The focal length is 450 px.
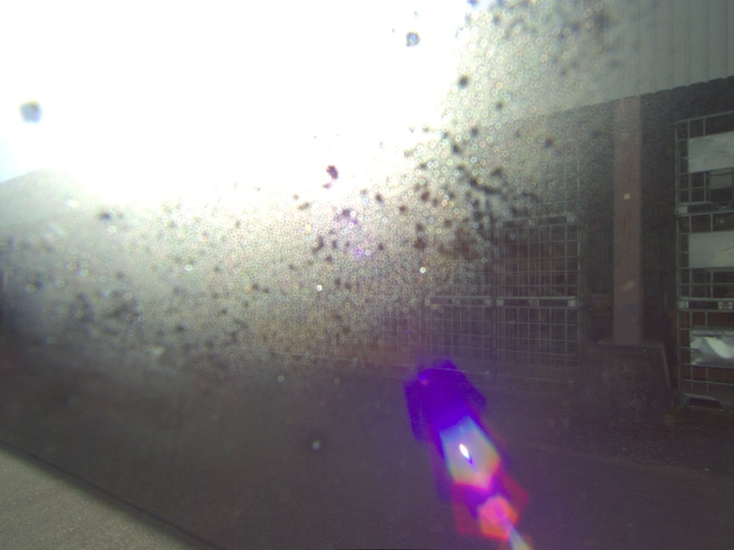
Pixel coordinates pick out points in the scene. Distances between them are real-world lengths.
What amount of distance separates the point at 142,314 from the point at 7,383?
716 centimetres

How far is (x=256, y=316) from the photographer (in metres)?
9.88

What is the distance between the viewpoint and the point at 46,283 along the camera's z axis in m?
24.3

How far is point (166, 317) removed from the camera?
13.6 metres

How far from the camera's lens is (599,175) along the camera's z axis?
13253 mm

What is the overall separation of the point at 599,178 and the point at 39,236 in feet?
113

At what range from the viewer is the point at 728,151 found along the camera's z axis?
520cm

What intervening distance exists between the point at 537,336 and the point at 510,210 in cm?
216

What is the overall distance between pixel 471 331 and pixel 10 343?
41.0 feet

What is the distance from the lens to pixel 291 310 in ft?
32.4

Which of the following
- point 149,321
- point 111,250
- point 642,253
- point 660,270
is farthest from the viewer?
point 111,250

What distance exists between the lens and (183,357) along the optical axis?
1006cm

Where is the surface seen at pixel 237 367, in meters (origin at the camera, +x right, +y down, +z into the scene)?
(-2.48, 1.72, 8.76)

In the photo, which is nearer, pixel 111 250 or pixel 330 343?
pixel 330 343

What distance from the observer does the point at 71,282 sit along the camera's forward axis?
25273 millimetres

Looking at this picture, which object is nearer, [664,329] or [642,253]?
[642,253]

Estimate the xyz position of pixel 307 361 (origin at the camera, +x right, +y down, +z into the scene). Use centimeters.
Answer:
(-116, 164, 887)

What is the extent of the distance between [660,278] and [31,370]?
20.0m

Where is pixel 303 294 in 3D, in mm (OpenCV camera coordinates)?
(-1506, 462, 10914)

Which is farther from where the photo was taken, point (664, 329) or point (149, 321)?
point (149, 321)

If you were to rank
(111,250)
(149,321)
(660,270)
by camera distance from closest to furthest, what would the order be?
(149,321) → (660,270) → (111,250)

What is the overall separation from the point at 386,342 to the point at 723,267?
4.88 m

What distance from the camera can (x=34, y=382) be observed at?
748cm
